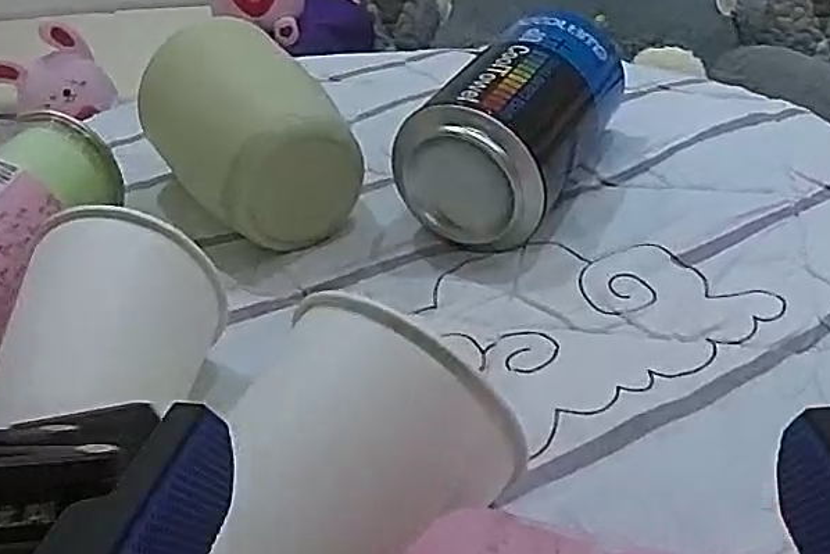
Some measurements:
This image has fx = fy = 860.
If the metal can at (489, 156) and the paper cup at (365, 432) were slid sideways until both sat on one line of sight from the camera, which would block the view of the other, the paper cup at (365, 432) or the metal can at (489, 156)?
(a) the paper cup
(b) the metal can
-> a
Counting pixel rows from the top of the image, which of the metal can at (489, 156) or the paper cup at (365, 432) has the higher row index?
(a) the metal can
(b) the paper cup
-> b
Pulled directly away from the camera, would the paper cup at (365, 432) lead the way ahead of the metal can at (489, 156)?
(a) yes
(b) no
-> b
